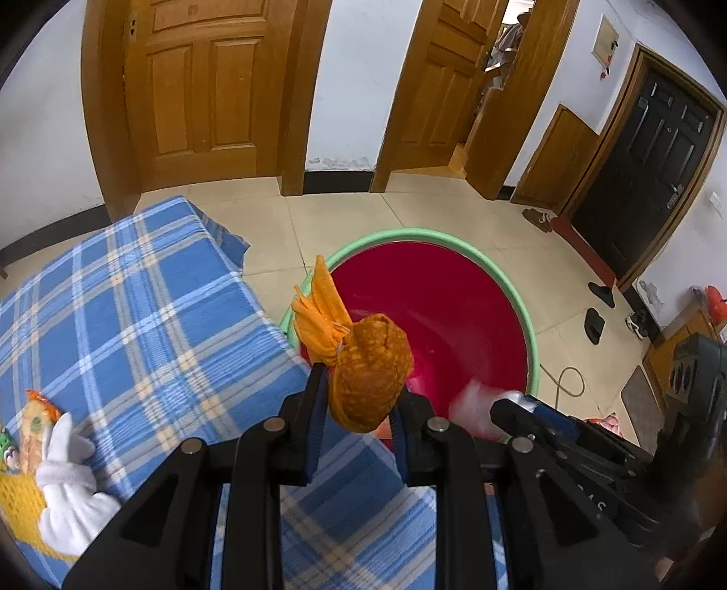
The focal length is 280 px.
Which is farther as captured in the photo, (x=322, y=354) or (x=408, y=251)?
(x=408, y=251)

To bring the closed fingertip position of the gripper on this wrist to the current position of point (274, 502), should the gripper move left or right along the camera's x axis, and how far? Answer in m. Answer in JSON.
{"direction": "left", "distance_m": 0.020}

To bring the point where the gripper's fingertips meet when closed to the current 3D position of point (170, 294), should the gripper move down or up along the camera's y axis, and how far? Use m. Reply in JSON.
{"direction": "up", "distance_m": 0.040}

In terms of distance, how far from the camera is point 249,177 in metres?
1.277

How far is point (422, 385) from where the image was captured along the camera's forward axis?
1.462 ft

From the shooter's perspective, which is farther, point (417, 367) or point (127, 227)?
point (417, 367)

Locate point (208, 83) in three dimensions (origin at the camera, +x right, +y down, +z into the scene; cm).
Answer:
(-66.5, -95.5, 80.9)

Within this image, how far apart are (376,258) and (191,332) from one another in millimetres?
198

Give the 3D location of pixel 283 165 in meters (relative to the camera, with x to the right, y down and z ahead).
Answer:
(-0.348, -0.616, 1.136)

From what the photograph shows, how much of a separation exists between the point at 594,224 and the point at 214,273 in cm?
255.6

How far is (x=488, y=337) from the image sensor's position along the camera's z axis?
309mm

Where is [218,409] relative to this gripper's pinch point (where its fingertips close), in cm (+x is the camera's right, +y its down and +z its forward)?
(-8.4, 3.0, 1.2)

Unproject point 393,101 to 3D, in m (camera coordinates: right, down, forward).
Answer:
(0.148, -0.875, 0.999)

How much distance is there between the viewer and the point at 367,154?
120.5cm

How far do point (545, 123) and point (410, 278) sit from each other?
1.867m

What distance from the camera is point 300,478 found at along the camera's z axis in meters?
0.063

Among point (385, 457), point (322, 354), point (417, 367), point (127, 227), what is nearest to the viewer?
point (322, 354)

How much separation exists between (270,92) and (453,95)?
3.783ft

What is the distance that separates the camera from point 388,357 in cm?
8.8

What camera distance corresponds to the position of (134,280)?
181 mm

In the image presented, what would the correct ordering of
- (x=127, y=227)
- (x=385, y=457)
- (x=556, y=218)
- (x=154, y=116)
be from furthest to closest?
(x=556, y=218) > (x=154, y=116) > (x=127, y=227) > (x=385, y=457)

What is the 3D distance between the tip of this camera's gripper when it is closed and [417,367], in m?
0.354

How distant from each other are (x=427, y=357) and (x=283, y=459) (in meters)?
0.407

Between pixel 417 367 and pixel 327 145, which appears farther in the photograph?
pixel 327 145

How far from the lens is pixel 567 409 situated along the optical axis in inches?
31.30

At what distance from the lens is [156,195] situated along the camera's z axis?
1.078 meters

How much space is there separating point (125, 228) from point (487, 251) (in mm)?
1403
